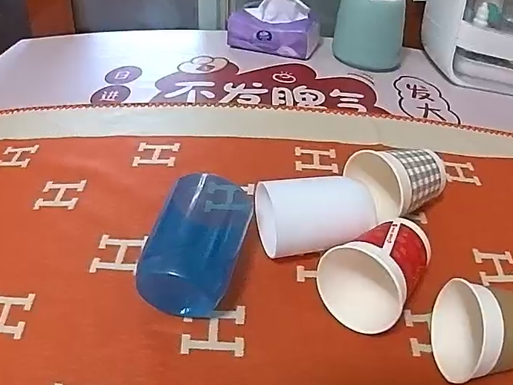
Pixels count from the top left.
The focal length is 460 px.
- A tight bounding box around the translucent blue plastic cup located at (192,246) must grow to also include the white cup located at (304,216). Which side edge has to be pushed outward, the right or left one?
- right
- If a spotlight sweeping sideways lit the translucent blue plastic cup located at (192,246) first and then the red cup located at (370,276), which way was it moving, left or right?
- right
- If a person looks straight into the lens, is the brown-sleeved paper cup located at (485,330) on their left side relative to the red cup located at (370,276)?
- yes
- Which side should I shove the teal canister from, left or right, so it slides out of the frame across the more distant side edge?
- right
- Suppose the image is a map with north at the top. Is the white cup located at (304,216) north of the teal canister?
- no
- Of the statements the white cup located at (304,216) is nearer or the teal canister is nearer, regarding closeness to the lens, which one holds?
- the white cup is nearer
